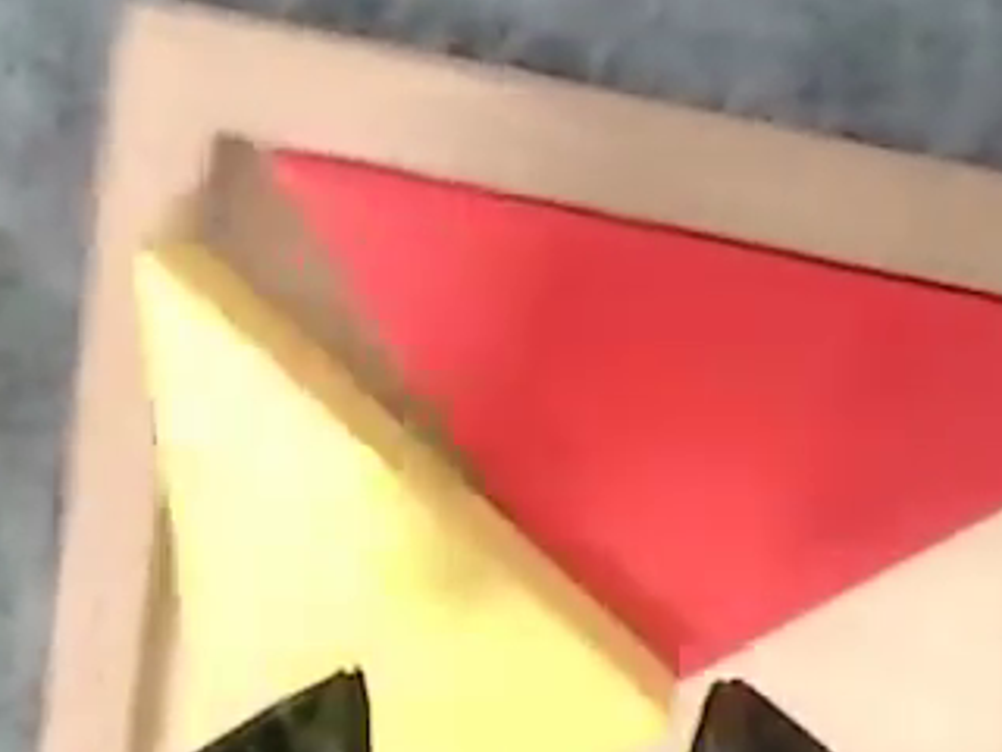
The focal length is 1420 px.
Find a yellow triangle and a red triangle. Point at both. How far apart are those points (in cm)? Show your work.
Yellow triangle: pixel (333, 543), depth ≈ 14.6 cm
Red triangle: pixel (728, 430), depth ≈ 14.0 cm
Offset across the image ≈ 4.1 cm
Depth offset = 14.6 − 14.0 = 0.6 cm
Distance = √(offset across the image² + depth offset²) = √(4.1² + 0.6²) = 4.1 cm
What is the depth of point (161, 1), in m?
0.135
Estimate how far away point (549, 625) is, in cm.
14.6
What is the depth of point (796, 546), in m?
0.145
